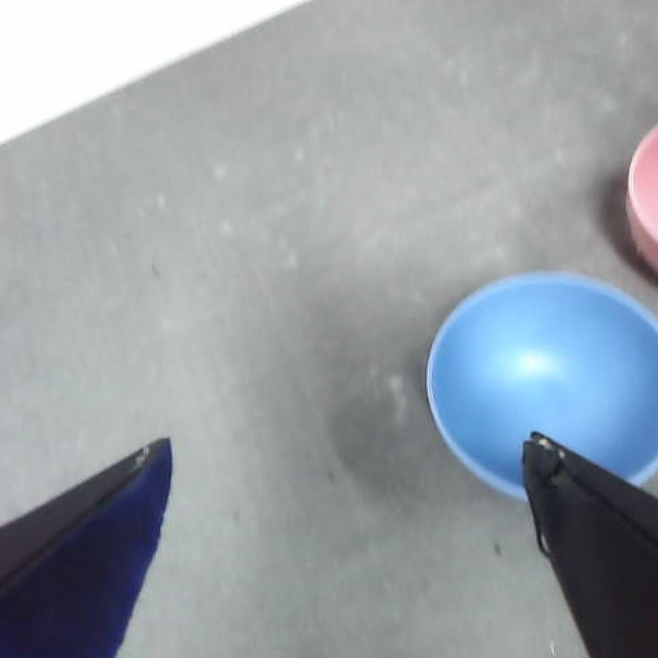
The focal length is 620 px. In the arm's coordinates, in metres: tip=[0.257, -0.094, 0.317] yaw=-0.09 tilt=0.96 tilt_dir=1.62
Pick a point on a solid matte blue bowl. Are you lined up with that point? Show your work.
Solid matte blue bowl: at (555, 379)
Spot straight below the gripper: (450, 649)
Gap right in the picture ≈ 0.092 m
Gap up in the picture ≈ 0.168 m
Picture right, in the arm's axes = (cos(yaw), sin(yaw)) = (cos(-0.09), sin(-0.09)) = (0.996, -0.090)
Picture up, in the arm's axes = (-sin(yaw), cos(yaw)) = (0.090, 0.996)
Move = gap right · picture right + gap up · picture up = 0.092 · (0.996, -0.090) + 0.168 · (0.090, 0.996) = (0.107, 0.159) m
Target = tip + move = (0.257, -0.094) + (0.107, 0.159) = (0.364, 0.065) m
Distance to move = √(0.107² + 0.159²) = 0.192 m
Lined up (within 0.02 m)? 0.192 ≥ 0.02, so no
